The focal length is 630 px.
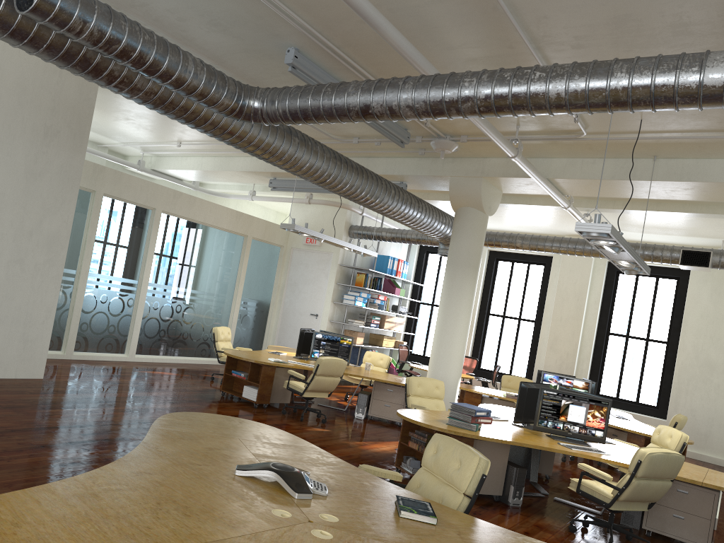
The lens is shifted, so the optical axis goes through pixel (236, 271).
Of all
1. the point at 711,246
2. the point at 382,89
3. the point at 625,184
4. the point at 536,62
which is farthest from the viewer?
the point at 711,246

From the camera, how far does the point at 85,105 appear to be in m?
8.99

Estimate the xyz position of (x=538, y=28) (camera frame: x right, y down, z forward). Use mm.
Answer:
(2600, -2093, 5404)

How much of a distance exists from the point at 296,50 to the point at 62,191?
3968 millimetres

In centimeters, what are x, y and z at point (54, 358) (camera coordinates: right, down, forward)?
(-317, 152, 1092)

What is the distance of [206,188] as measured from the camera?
55.9ft

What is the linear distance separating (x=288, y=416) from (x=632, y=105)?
6.61 metres

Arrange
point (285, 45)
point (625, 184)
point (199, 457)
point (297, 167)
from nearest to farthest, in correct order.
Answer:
point (199, 457), point (285, 45), point (297, 167), point (625, 184)

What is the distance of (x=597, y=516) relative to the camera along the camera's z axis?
6.96 meters

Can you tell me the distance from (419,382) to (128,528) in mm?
6888

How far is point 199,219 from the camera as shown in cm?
1324

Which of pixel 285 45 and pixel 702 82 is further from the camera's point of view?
pixel 285 45

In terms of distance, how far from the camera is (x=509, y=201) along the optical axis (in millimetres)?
11946

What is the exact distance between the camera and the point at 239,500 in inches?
122

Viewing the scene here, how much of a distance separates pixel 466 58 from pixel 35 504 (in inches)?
225

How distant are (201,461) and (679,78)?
3694 mm

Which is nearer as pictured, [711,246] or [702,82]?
[702,82]

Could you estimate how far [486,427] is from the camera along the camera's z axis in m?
7.04

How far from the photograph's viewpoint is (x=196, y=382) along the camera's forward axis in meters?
11.2

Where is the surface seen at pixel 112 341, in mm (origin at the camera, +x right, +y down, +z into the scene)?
(-2363, 1341, 11953)

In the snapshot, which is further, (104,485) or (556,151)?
(556,151)

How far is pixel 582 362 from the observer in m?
14.5

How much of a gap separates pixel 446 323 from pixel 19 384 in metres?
6.47
